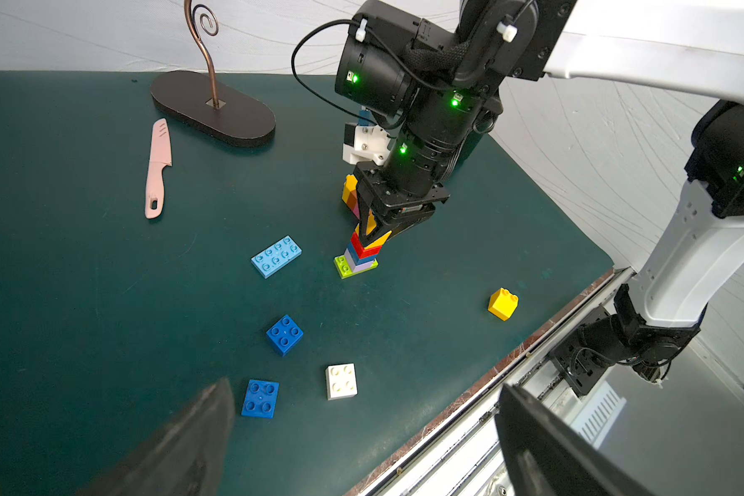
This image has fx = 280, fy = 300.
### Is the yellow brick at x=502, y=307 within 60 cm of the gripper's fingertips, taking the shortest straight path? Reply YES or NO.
YES.

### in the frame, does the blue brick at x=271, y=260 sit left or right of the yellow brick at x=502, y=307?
left

